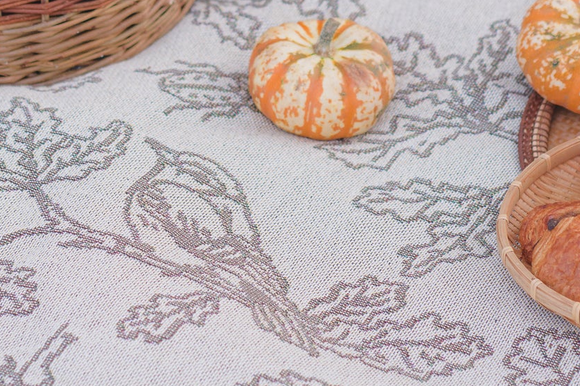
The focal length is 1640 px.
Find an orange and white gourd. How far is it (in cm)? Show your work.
Position in the image: (322, 77)
Edge pixels: (250, 72), (395, 83)
Size in pixels = sqrt((395 - 250)**2 + (83 - 72)**2) = 145 px
Actual size ~ 10.2 cm
Depth = focal length * actual size / size in pixels = 1640 * 10.2 / 145 = 115.4 cm
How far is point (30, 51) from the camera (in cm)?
119.2
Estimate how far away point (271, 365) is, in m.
1.025
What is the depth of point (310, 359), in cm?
103.0
